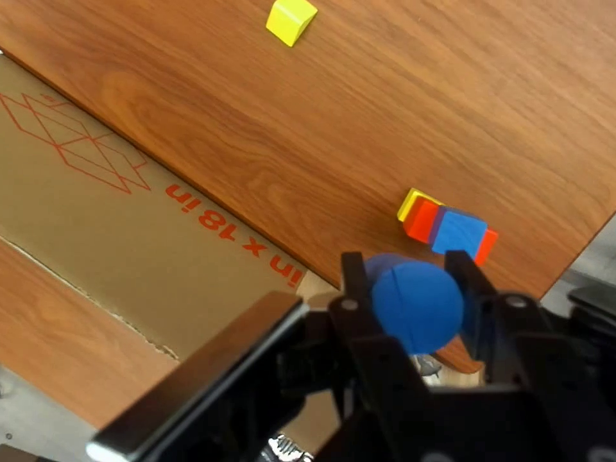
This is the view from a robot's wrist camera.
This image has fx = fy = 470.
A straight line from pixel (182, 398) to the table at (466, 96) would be 404 millimeters long.
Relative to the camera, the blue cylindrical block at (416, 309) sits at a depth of 154 millimeters.
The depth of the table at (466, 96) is 424 millimeters.
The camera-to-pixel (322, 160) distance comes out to 458 millimeters.
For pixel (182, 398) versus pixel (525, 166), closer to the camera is pixel (182, 398).
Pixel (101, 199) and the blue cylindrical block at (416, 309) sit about 339 millimeters from each other.
